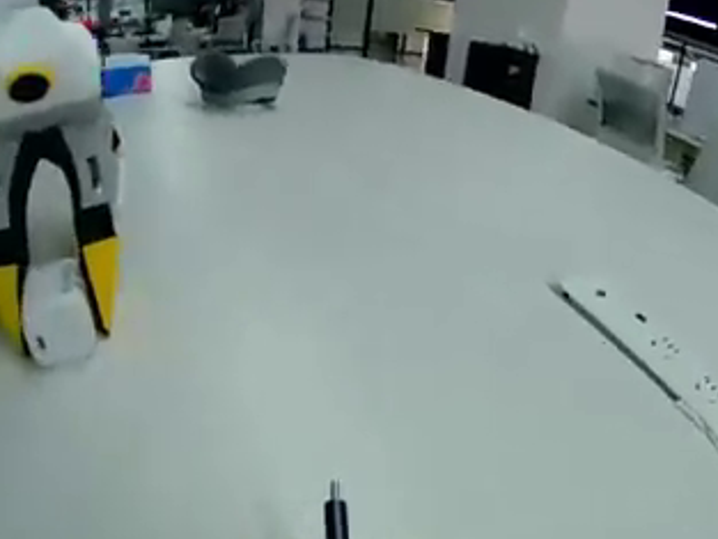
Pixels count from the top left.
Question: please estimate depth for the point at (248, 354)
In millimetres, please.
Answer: 231 mm

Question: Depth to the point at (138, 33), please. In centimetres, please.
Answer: 504.6 cm

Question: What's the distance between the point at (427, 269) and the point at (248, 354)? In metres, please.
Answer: 0.144 m

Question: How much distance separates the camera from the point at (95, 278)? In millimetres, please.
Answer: 225 mm

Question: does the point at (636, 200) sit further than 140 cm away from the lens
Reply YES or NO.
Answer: NO

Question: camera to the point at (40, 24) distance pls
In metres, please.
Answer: 0.187 m

